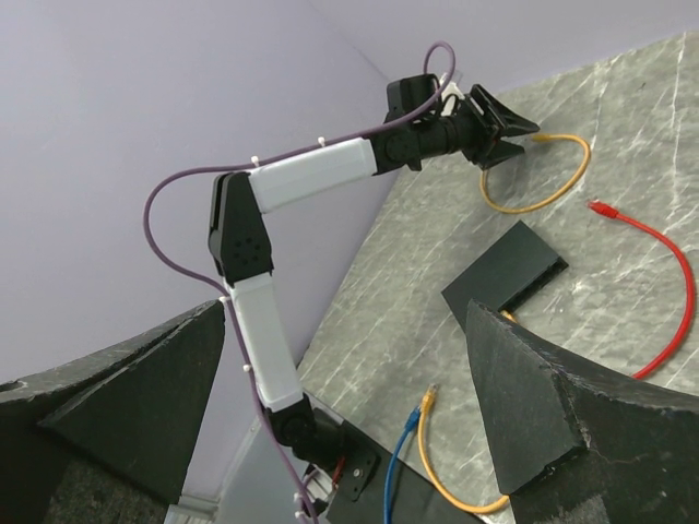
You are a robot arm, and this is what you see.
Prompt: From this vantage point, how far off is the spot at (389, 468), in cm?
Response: 57.2 centimeters

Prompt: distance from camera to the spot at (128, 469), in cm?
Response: 8.9 centimeters

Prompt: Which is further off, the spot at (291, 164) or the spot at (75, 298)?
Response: The spot at (75, 298)

